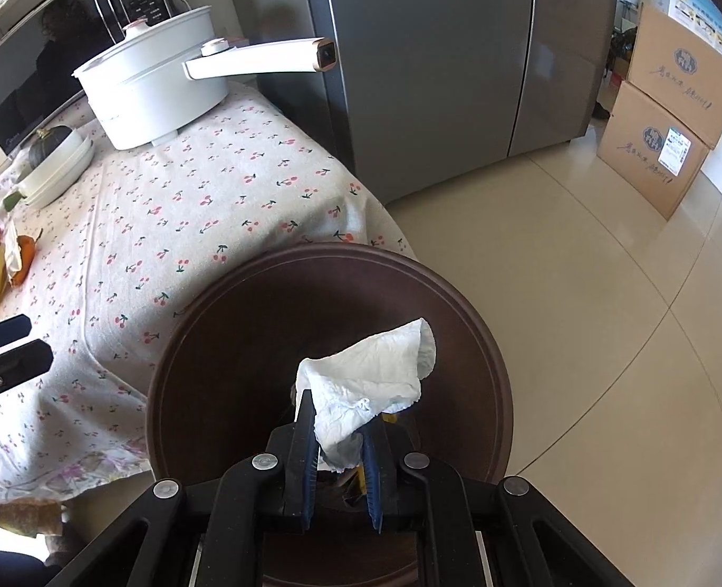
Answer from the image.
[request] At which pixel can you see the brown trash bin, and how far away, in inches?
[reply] (491, 362), 8 inches
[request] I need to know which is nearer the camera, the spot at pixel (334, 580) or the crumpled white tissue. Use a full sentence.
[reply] Of the spot at pixel (334, 580) and the crumpled white tissue, the lower depth value goes to the crumpled white tissue.
